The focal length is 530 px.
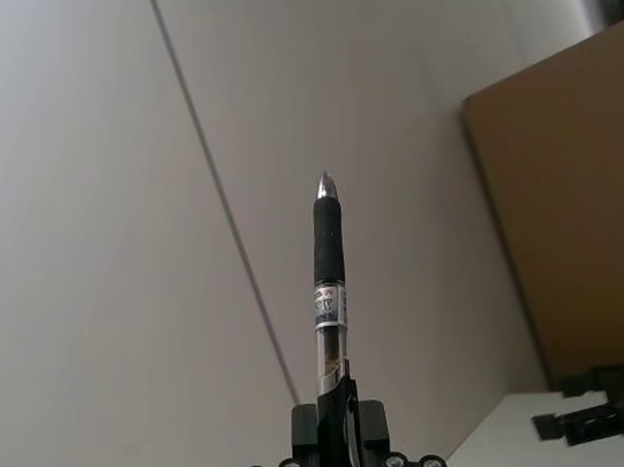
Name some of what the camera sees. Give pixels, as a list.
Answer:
- pen (329,276)

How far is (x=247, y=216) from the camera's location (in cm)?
60.6

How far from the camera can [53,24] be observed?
0.497 metres

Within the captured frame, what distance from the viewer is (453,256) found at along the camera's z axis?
874 millimetres

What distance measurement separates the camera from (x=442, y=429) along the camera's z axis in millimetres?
758

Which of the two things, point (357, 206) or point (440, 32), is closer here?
point (357, 206)

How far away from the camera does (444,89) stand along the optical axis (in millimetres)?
970

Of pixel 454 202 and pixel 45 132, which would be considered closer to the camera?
pixel 45 132

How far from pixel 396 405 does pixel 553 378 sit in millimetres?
436

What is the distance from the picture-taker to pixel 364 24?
2.759 feet

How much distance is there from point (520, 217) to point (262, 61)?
1.814ft

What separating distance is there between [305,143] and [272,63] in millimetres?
109

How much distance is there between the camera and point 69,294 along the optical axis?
457 millimetres

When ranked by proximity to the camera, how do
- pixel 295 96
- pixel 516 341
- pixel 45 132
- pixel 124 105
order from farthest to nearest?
pixel 516 341, pixel 295 96, pixel 124 105, pixel 45 132

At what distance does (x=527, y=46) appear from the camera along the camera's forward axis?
130.9 cm

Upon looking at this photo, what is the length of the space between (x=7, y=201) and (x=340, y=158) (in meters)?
0.423

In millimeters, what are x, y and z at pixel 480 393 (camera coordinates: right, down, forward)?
(270, 257, 842)

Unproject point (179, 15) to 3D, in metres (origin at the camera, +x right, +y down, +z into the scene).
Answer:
(-0.149, -0.246, 0.600)
